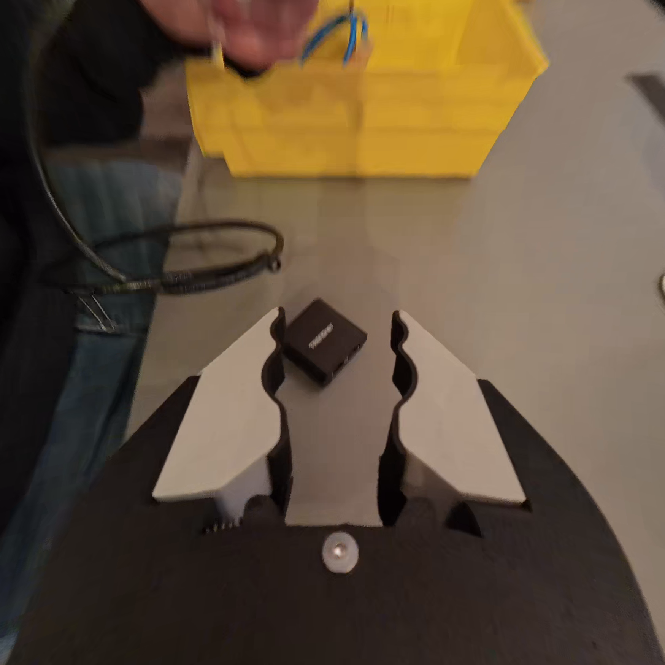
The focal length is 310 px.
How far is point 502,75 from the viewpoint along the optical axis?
244mm

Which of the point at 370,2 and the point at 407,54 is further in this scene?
the point at 407,54

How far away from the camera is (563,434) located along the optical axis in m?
0.220

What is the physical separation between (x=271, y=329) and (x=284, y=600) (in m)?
0.085

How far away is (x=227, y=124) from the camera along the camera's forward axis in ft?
0.930

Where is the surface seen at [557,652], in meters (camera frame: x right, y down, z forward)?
(0.029, 0.042, 0.038)

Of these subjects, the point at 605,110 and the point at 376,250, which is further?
the point at 605,110

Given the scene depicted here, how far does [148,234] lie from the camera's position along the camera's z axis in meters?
0.288

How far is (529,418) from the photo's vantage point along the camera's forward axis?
225 millimetres

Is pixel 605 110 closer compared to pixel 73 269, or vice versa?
pixel 73 269

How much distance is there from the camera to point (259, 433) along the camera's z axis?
0.074 m

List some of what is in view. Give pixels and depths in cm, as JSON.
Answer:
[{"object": "switch", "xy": [323, 342], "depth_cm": 23.2}, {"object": "yellow bin", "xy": [369, 115], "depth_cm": 27.5}, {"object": "grey tabletop", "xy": [527, 273], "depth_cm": 28.4}]

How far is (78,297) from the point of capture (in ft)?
0.886

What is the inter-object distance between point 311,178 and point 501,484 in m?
0.345

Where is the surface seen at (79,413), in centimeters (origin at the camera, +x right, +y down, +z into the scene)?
(-19.7, 6.4, 24.1)

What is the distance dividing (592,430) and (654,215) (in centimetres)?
25.8

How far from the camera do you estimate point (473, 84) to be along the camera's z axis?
25.0 centimetres

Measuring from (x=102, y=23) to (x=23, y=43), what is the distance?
7.0 cm
